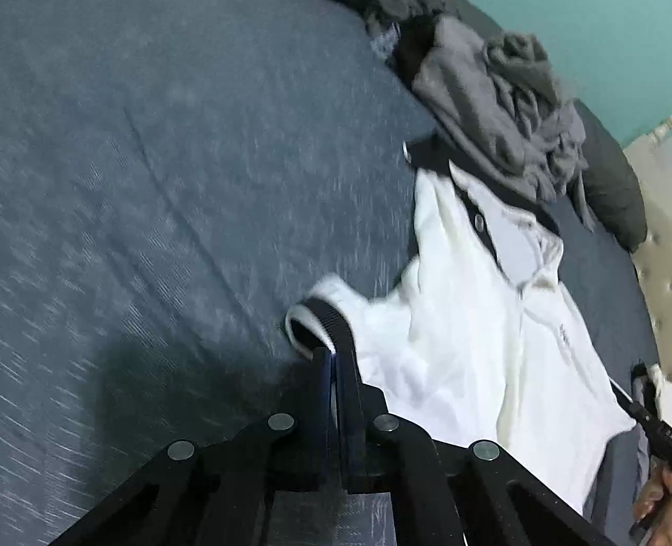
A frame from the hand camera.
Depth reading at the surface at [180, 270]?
About 14 centimetres.
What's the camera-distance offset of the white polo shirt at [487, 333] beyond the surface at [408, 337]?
The white polo shirt at [487, 333] is farther by 4 centimetres.
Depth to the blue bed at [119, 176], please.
Depth: 14 centimetres.
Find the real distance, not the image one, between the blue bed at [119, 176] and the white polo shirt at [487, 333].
Roughly 27 centimetres in a straight line.
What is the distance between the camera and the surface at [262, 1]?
The depth is 31 centimetres.
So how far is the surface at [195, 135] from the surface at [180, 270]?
Around 10 centimetres, point to point.
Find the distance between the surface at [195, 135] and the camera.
Estimated at 18 centimetres.
